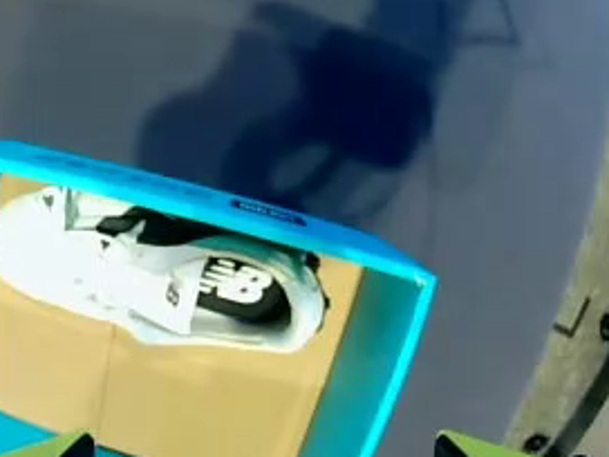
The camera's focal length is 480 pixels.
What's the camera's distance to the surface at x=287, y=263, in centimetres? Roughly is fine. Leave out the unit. 34
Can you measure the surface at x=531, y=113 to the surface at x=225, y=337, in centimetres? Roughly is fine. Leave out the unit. 37
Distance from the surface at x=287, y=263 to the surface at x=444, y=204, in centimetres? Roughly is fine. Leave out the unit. 18
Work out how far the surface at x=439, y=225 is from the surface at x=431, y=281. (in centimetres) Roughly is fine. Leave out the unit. 15
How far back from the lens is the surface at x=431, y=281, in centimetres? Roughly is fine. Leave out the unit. 30
